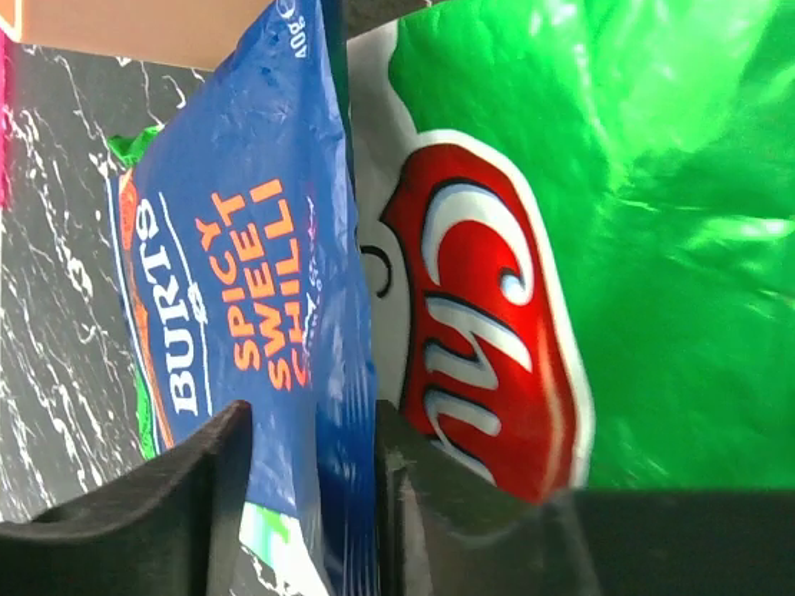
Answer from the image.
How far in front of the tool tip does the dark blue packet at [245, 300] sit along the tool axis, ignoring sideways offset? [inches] 1.5 inches.
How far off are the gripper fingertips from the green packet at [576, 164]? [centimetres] 8.8 centimetres.
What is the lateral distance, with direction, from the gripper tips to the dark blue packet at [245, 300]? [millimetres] Left: 19 millimetres.
